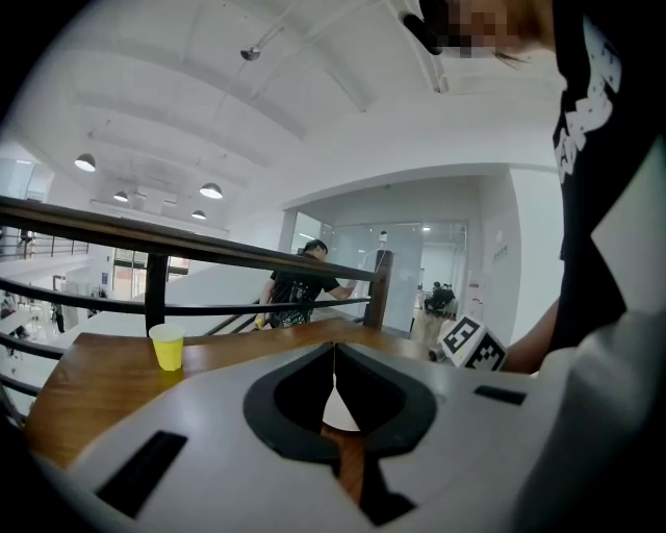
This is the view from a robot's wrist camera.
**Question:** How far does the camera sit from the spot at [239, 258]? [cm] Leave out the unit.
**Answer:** 48

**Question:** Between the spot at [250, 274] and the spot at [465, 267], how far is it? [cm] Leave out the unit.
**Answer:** 355

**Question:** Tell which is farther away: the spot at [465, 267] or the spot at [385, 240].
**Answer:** spot at [465, 267]

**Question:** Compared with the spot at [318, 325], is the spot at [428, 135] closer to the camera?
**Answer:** no

